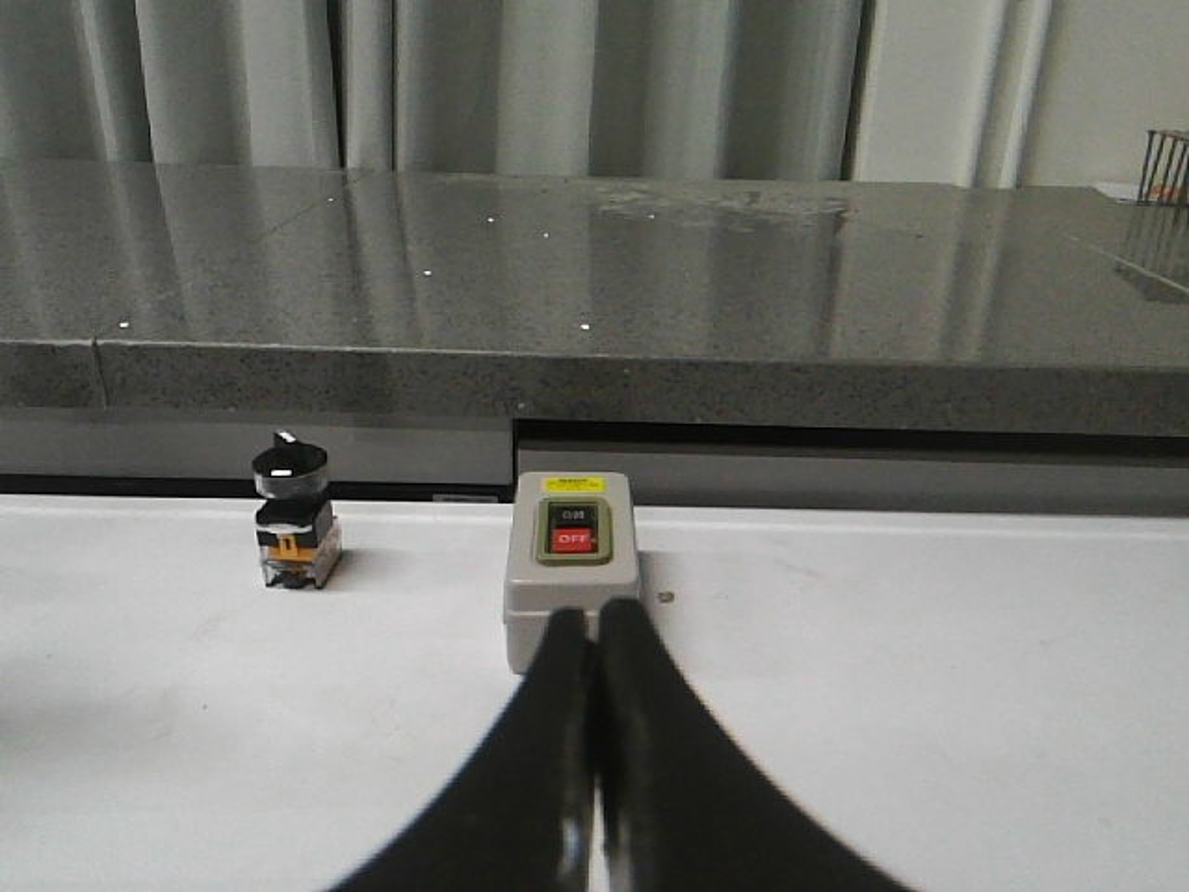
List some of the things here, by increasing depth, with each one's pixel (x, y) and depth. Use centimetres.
gray emergency stop box: [573, 537], 40.4 cm
black wire rack: [1165, 164], 98.5 cm
gray curtain: [625, 88], 110.8 cm

